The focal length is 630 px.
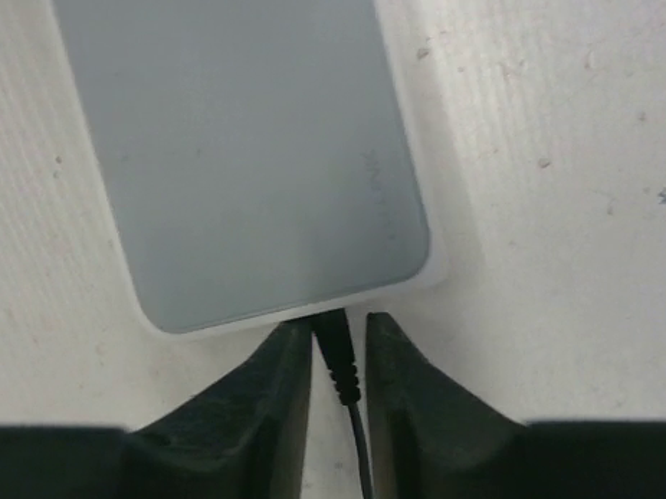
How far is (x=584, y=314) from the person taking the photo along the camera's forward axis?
15.7cm

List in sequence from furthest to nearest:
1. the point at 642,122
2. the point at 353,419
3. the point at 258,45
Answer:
1. the point at 353,419
2. the point at 642,122
3. the point at 258,45

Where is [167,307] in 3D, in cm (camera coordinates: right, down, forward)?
(-3.5, 1.2, 13.5)

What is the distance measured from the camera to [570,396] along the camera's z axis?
0.16 metres

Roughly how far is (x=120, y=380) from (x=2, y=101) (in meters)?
0.08

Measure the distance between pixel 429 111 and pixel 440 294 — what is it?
46 mm

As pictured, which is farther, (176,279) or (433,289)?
(433,289)

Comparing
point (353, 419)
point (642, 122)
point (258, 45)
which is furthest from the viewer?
point (353, 419)

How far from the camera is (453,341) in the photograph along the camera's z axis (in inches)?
6.38

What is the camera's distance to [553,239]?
0.506 ft

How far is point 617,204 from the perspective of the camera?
0.15 m

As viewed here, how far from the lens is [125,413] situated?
0.579 ft

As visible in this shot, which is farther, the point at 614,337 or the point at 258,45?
the point at 614,337

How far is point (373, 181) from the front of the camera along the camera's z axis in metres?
0.12

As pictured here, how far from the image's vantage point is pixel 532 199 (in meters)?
0.15

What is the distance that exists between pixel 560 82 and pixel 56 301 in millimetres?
142

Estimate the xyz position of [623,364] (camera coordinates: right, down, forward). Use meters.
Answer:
(0.075, 0.030, 0.159)

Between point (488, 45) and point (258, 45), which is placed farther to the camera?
point (488, 45)

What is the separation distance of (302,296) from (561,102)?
77mm

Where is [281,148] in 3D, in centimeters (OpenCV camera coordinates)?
(-1.0, -2.0, 12.4)

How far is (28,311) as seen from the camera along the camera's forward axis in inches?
6.82

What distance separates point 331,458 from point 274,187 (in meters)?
0.09
